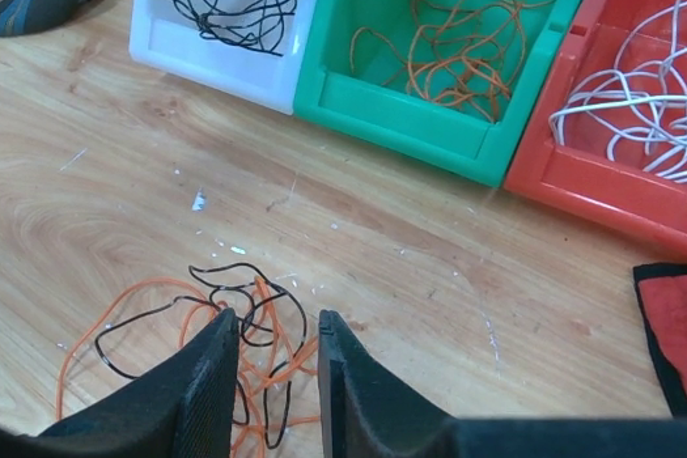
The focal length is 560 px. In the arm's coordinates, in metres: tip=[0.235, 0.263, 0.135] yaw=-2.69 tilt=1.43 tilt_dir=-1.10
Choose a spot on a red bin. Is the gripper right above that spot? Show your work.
Red bin: at (656, 196)
Spot straight below the gripper: (317, 441)
Offset right in the picture ≈ 0.158 m
Offset up in the picture ≈ 0.094 m
Picture right, in the arm's axes = (cos(yaw), sin(yaw)) = (cos(-2.69), sin(-2.69)) = (-0.900, -0.436)
Picture up, in the arm's axes = (-sin(yaw), cos(yaw)) = (0.436, -0.900)
Move = offset right × picture right + offset up × picture up = 0.158 × (-0.900, -0.436) + 0.094 × (0.436, -0.900) = (-0.101, -0.153) m
Goal = tip + move = (0.235, 0.263) + (-0.101, -0.153) = (0.134, 0.110) m
Distance to move = √((-0.101)² + (-0.153)²) = 0.183 m
Lined up (within 0.02 m)? 0.183 ≥ 0.02, so no
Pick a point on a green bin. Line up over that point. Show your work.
Green bin: at (407, 118)
Spot straight below the gripper: (317, 441)
Offset right in the picture ≈ 0.052 m
Offset up in the picture ≈ 0.150 m
Picture right, in the arm's axes = (cos(yaw), sin(yaw)) = (cos(-2.69), sin(-2.69)) = (-0.900, -0.436)
Picture up, in the arm's axes = (-sin(yaw), cos(yaw)) = (0.436, -0.900)
Move = offset right × picture right + offset up × picture up = 0.052 × (-0.900, -0.436) + 0.150 × (0.436, -0.900) = (0.019, -0.158) m
Goal = tip + move = (0.235, 0.263) + (0.019, -0.158) = (0.254, 0.105) m
Distance to move = √(0.019² + (-0.158)²) = 0.159 m
Lined up before moving (within 0.02 m)? 0.159 ≥ 0.02, so no
